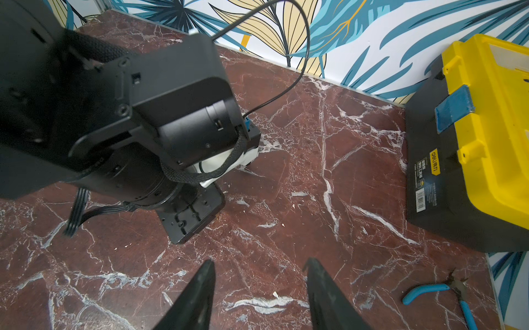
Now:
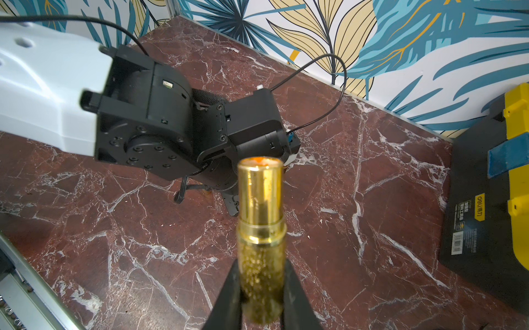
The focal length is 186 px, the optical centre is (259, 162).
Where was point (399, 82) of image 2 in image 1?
[350, 55]
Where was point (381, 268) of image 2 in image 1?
[357, 240]
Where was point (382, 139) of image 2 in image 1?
[342, 113]
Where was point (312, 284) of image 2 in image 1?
[293, 273]
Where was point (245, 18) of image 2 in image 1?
[186, 5]
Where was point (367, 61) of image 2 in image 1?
[317, 38]
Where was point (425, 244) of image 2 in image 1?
[393, 208]
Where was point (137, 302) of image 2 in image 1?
out of view
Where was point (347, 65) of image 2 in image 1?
[299, 44]
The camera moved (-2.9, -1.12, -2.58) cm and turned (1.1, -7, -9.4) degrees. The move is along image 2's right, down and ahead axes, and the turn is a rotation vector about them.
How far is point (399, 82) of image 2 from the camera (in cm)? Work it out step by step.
In image 1: (350, 55)
Lens distortion: small, but non-square pixels can throw off triangulation
Estimated depth ≈ 49.6 cm
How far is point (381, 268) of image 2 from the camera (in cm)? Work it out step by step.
In image 1: (357, 240)
Lens distortion: small, but non-square pixels can throw off triangulation
Estimated depth ≈ 34.0 cm
